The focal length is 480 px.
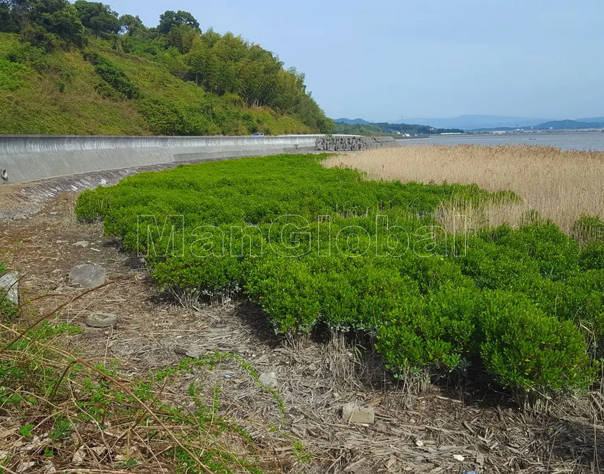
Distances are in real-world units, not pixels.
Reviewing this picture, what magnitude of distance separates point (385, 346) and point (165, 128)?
105ft

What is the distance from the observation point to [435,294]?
4309 millimetres

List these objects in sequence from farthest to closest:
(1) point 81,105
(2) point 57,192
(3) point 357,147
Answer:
(3) point 357,147 → (1) point 81,105 → (2) point 57,192

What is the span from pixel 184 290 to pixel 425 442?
3.02 metres

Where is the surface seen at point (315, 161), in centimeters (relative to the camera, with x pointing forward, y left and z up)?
(1850, -53, 290)

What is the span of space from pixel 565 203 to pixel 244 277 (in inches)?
219

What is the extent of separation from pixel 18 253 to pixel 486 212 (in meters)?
6.93

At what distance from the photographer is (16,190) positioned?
10141 mm

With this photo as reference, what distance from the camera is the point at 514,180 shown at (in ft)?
35.1

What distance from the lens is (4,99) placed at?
2311 centimetres

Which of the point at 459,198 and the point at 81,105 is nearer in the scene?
the point at 459,198

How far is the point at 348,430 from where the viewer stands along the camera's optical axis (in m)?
3.19

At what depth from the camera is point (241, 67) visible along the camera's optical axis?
54.2 meters

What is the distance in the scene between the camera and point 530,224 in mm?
6652

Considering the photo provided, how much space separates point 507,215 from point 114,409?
6556 mm

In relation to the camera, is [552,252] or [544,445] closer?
[544,445]

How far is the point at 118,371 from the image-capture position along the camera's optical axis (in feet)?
12.3

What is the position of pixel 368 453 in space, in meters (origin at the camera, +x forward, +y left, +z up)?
(2.96, -0.41, -1.33)

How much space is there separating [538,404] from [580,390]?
0.98ft

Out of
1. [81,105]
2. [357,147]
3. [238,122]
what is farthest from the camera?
[238,122]

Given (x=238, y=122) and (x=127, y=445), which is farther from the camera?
(x=238, y=122)

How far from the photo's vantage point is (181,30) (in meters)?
59.1

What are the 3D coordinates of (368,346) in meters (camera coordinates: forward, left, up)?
(4.18, -0.58, -0.96)
